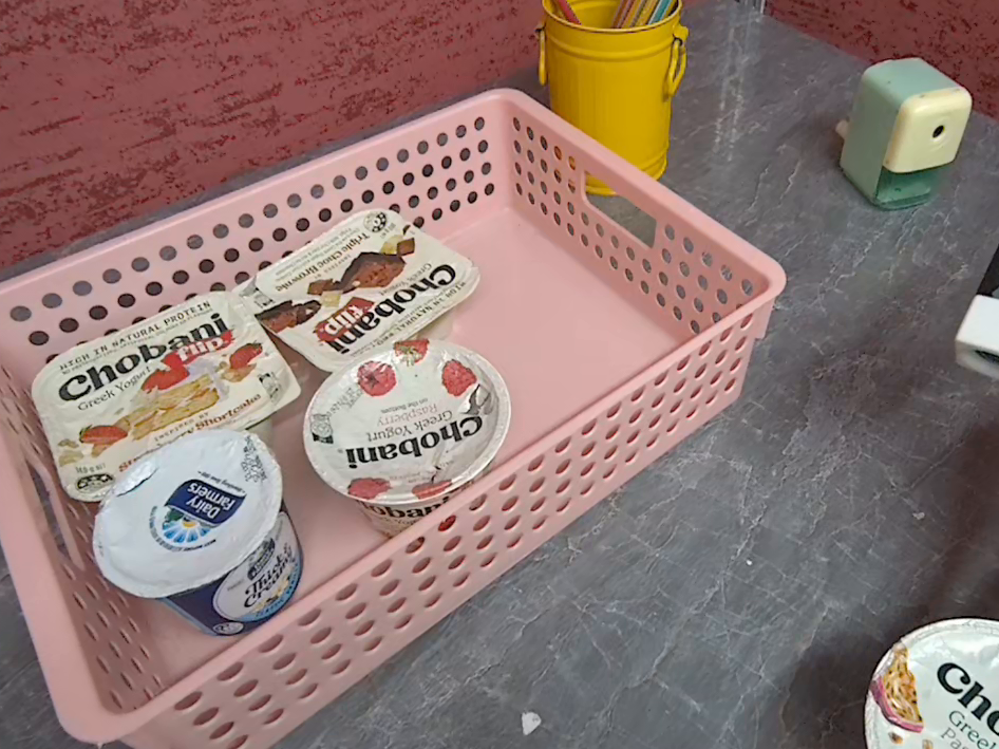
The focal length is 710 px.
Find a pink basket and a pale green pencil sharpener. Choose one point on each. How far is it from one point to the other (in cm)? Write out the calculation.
Pink basket: pixel (620, 328), depth ≈ 45.4 cm
Pale green pencil sharpener: pixel (901, 129), depth ≈ 49.0 cm
Difference in the image plane ≈ 23.5 cm
Depth difference = 49.0 - 45.4 = 3.6 cm
Distance = sqrt(difference in the image plane^2 + depth difference^2) = sqrt(23.5^2 + 3.6^2) = 23.8 cm
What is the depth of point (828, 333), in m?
0.455
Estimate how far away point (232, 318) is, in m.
0.395
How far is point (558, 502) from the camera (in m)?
0.340
